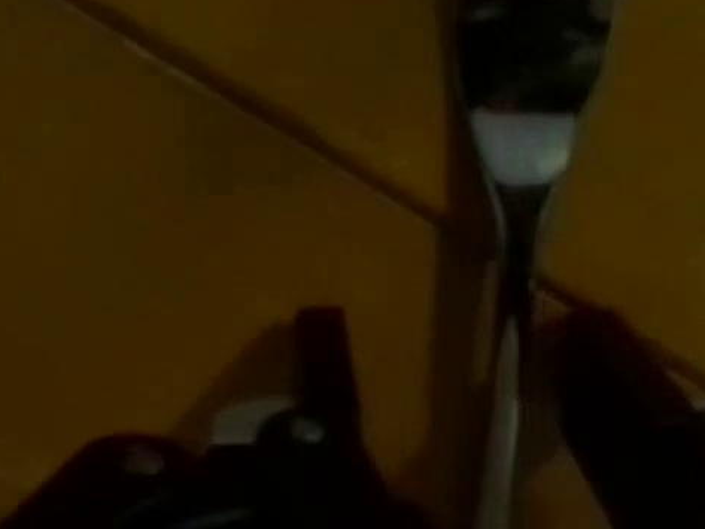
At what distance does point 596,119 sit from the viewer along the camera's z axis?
0.163 metres

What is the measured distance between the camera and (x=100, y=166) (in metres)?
0.165

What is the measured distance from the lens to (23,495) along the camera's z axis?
18.7 centimetres

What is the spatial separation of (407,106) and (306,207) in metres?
0.022

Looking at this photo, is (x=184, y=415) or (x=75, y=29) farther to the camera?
(x=184, y=415)

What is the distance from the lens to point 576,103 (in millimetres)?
156

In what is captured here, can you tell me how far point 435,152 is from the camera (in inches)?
6.47

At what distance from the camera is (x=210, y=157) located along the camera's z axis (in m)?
0.165

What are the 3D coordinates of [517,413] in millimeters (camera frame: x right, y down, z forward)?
(26, 24, 176)

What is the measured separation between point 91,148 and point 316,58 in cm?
3.7

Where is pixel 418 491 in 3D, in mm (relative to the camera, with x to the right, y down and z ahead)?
(11, 38, 185)

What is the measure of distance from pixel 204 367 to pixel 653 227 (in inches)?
2.89

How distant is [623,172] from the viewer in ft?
0.545

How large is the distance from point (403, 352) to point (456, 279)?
15 millimetres

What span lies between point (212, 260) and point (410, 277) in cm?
3.1

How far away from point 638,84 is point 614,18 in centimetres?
1.2

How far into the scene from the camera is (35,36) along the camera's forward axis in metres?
0.158

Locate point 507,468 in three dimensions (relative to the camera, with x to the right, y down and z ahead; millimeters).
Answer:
(24, 33, 178)

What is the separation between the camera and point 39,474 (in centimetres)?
18.5
